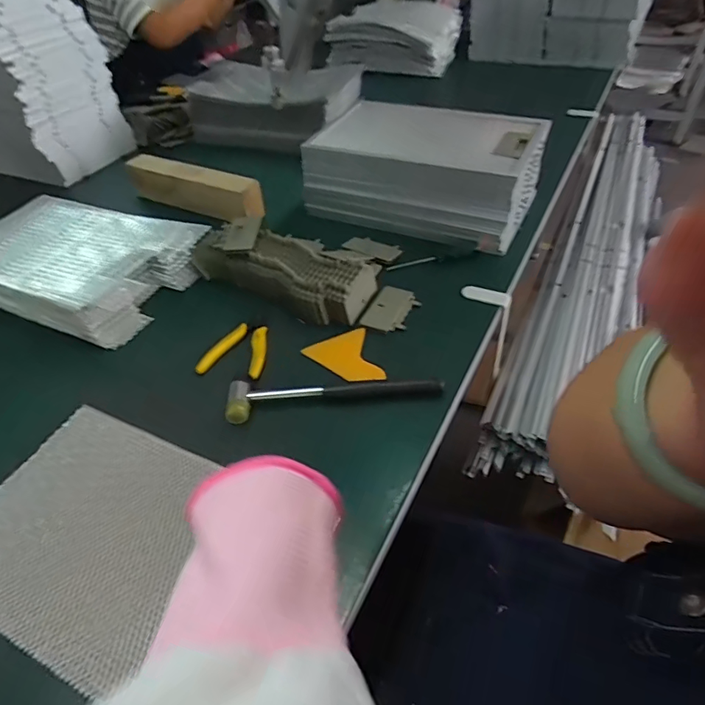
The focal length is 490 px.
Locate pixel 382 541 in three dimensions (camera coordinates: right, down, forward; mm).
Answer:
(27, 167, 432)

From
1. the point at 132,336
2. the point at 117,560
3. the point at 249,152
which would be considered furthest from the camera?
the point at 249,152

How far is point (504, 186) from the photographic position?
2.129ft

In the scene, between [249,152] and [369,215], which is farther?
[249,152]

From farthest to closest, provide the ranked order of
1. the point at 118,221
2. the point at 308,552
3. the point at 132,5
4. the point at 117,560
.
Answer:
the point at 132,5, the point at 118,221, the point at 117,560, the point at 308,552

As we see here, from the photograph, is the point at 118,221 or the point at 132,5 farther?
the point at 132,5

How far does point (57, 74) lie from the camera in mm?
913

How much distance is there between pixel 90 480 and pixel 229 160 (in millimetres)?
829

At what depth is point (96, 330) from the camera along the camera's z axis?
0.612m

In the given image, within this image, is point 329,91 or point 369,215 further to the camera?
point 329,91

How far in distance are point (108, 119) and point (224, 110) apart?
9.38 inches

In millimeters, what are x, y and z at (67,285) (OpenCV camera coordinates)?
(-370, -87, 630)

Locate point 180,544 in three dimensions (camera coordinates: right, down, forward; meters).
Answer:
(-0.156, 0.174, 0.441)

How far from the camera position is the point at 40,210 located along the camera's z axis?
804 millimetres

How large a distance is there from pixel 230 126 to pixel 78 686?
3.325ft

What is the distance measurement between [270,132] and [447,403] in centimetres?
76.7

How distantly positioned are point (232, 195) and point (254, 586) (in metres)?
0.746

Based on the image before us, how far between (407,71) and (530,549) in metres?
1.320

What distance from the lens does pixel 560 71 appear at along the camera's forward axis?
1.327 m

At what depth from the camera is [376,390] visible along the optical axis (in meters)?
0.533

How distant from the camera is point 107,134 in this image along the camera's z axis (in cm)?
101.5

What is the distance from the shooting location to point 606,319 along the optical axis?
2.710 feet

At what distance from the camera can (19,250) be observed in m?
0.709
